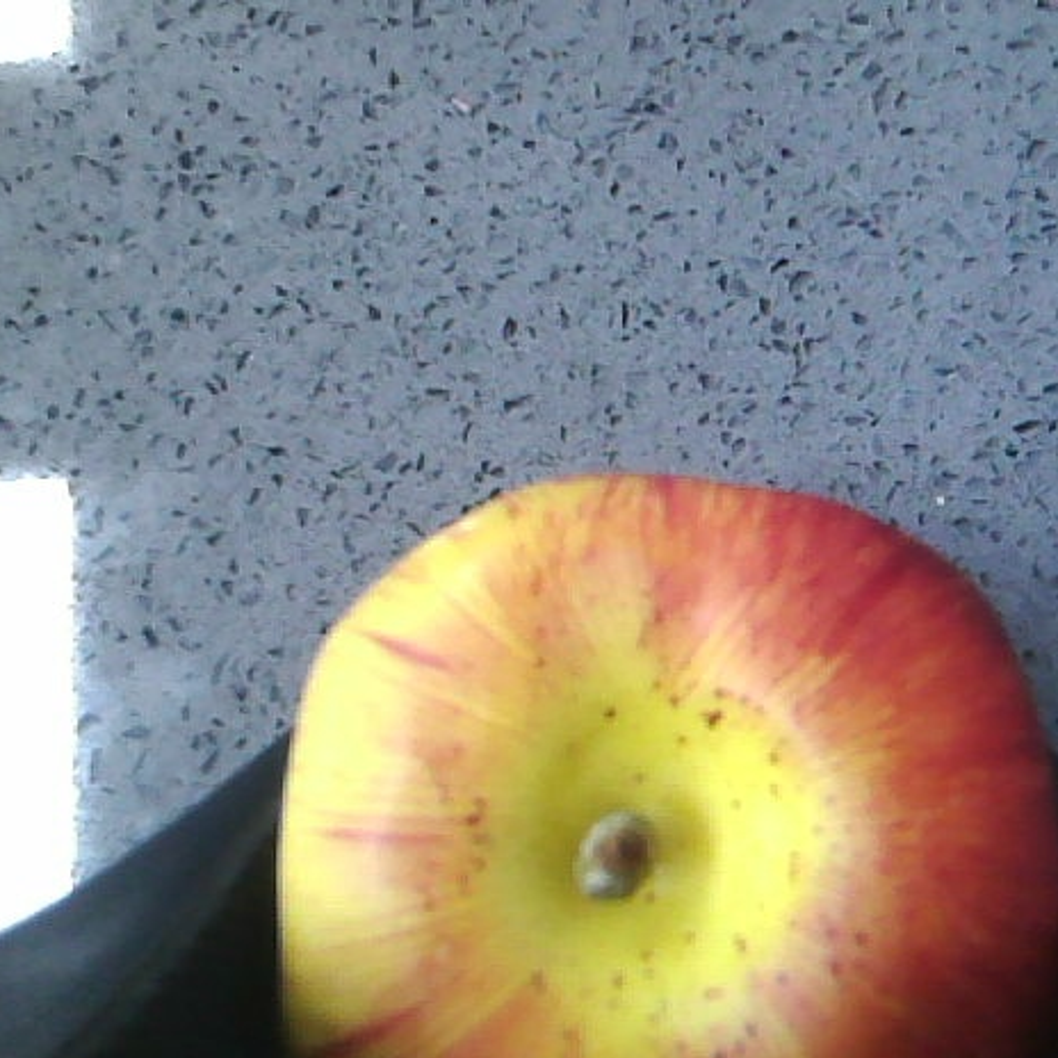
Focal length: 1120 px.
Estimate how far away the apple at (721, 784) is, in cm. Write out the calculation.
True span ≈ 5.6 cm
Endpoints: (286, 784), (1052, 784)
Apparent span = 1052 − 286 = 766 px
Distance = focal length × true span ÷ apparent span = 1120 × 5.6 ÷ 766 = 8.2 cm
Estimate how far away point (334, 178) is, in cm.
16.7
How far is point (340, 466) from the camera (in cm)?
15.6
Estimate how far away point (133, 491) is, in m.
0.155
